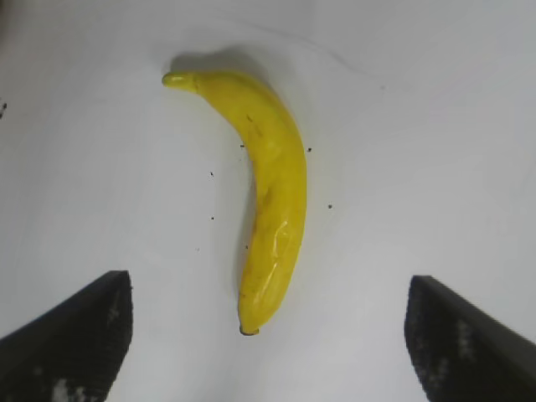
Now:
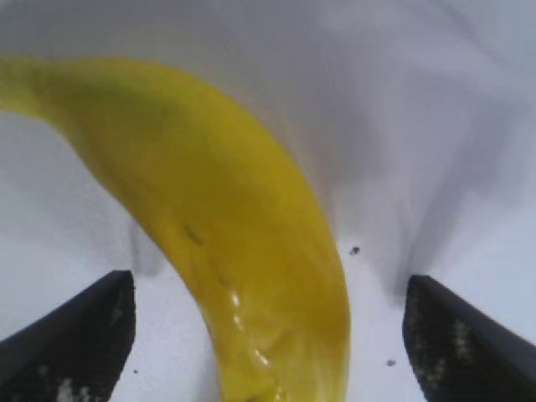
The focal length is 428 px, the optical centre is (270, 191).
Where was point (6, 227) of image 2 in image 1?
[165, 141]
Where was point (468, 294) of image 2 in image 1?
[362, 168]
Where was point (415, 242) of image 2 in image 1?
[337, 144]
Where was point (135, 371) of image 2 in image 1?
[213, 216]
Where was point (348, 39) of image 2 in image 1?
[303, 61]
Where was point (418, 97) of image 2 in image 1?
[331, 82]
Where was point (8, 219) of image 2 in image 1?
[166, 138]
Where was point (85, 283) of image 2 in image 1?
[195, 168]
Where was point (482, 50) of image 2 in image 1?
[352, 64]
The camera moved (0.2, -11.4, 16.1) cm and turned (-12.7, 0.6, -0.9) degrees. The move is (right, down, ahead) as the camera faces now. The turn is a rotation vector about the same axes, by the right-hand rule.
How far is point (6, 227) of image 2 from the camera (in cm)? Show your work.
Match in image 1: (165, 141)
Lens distortion: small
Without the rotation = (165, 141) rotated by (12.7, -0.6, 0.9) degrees = (156, 38)
Shift in y = 38 − 227 = -189 px
Pixels from centre = 38 − 191 = -153 px
Depth = (focal length × move down − pixels from centre × move ahead) ÷ shift = (428 × (-11.4) − (-153) × 16.1) ÷ (-189) = (-4879.2 − (-2463.3)) ÷ (-189) = -2415.9 ÷ (-189) = 12.8 cm
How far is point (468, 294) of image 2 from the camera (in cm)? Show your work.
Match in image 1: (362, 168)
Lens distortion: small
Without the rotation = (362, 168) rotated by (12.7, -0.6, 0.9) degrees = (362, 72)
Shift in y = 72 − 294 = -222 px
Pixels from centre = 72 − 191 = -119 px
Depth = (focal length × move down − pixels from centre × move ahead) ÷ shift = (428 × (-11.4) − (-119) × 16.1) ÷ (-222) = (-4879.2 − (-1915.9)) ÷ (-222) = -2963.3 ÷ (-222) = 13.3 cm
